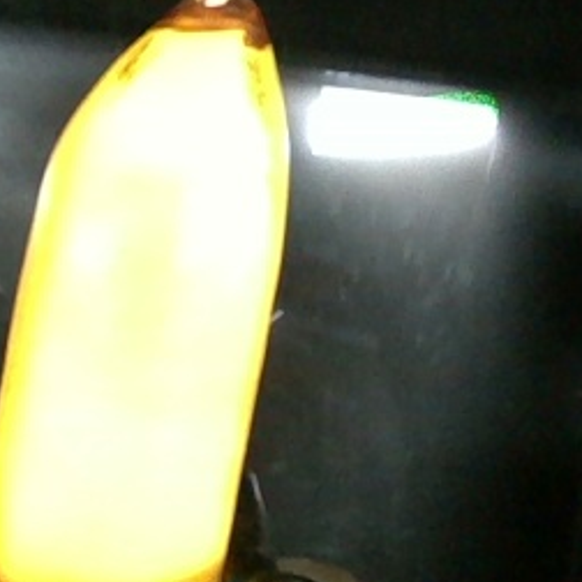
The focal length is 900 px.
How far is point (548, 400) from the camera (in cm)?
20.2
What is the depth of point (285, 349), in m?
0.198
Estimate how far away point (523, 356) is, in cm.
20.1
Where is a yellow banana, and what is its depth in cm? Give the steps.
Pixel: (142, 319)
Opposite edges: (7, 359), (251, 398)
Span in the image = sqrt((251 - 7)^2 + (398 - 359)^2) = 247 px
Physical span ≈ 3.5 cm
Depth = focal length * physical span / span in the image = 900 * 3.5 / 247 = 12.8 cm
